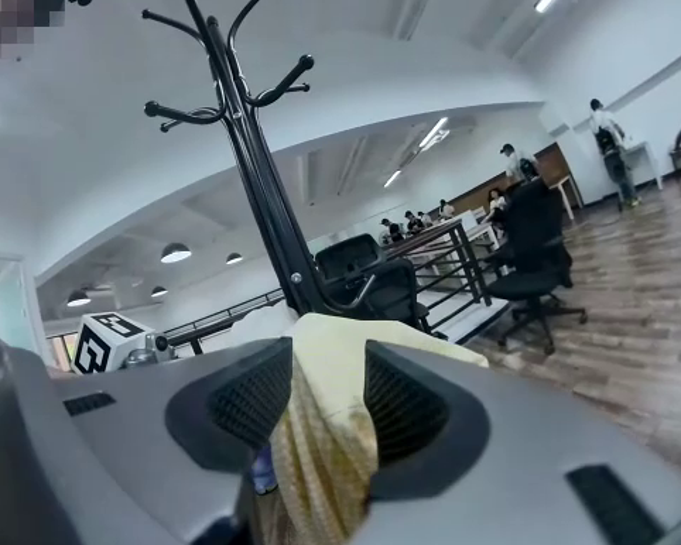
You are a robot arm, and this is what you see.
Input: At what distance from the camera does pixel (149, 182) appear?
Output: 141.0 centimetres.
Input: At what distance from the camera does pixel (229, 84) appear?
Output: 23.5 centimetres.
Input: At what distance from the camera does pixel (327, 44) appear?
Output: 162.0 centimetres.
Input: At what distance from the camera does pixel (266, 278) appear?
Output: 643.9 centimetres.
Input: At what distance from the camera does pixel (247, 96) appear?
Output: 24.4 centimetres.
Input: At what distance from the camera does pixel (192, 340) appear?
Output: 146.0 centimetres.
